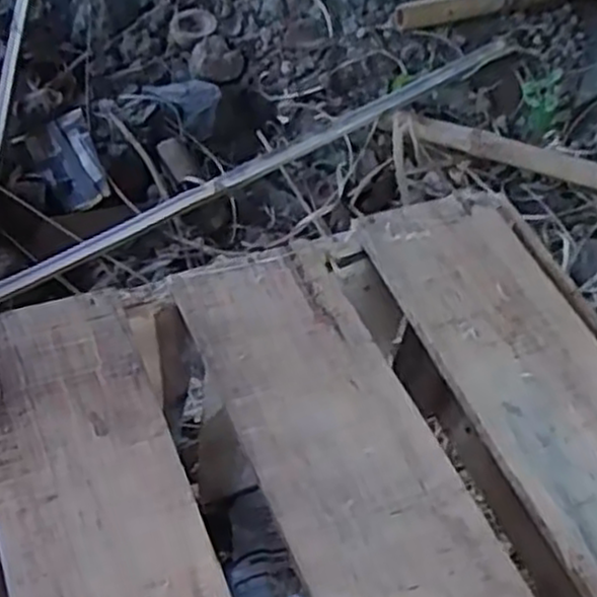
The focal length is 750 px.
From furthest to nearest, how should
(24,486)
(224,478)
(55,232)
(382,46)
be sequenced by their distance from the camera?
1. (382,46)
2. (55,232)
3. (224,478)
4. (24,486)

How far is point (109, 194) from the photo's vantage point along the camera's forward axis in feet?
3.04

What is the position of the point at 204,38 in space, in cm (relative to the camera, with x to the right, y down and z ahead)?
(-13.1, -34.9, 105.7)

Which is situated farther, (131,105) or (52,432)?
(131,105)

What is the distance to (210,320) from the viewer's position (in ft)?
1.36

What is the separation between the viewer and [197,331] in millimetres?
407

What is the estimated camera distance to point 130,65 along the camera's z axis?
3.490ft

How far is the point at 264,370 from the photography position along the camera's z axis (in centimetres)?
39.6

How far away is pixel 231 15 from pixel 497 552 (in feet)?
3.17

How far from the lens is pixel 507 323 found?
1.427 ft

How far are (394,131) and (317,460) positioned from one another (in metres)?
0.72

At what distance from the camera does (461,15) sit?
1.14m

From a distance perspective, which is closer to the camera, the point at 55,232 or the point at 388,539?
the point at 388,539

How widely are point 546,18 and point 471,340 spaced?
89.3cm

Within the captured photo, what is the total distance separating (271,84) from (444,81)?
23.0 centimetres

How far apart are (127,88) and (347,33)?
323 mm

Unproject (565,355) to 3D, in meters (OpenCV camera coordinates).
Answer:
(0.142, 0.032, 0.425)

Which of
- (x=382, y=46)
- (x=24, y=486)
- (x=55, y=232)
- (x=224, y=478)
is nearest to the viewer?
(x=24, y=486)

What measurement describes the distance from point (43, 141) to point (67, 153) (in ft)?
0.15

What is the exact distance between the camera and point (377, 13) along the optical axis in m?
1.14

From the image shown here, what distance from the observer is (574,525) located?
0.36 metres

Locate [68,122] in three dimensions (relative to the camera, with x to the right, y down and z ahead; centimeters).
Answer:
(-30.1, -22.8, 98.5)

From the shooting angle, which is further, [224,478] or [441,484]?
[224,478]
